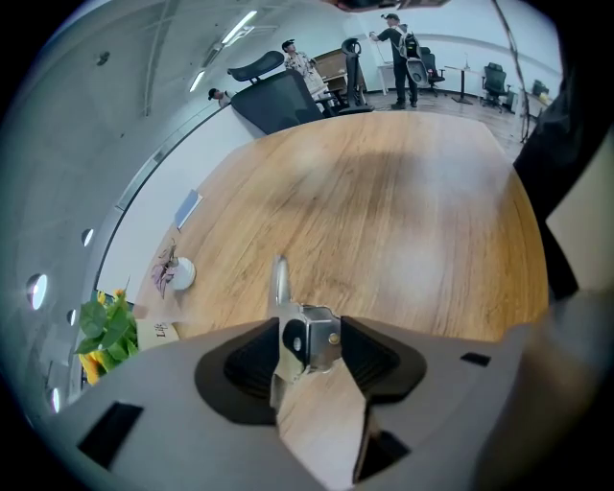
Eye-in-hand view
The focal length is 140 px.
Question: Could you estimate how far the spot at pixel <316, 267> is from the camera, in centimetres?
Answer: 15.2 cm.

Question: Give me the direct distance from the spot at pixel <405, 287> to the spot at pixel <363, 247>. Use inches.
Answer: 2.1 in.

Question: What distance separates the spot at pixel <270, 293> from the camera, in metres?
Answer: 0.154 m.

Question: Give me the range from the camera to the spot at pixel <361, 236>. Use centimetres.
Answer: 14.7 cm.

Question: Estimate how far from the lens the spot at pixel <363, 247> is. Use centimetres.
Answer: 14.1 cm.

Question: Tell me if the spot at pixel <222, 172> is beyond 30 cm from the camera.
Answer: Yes.

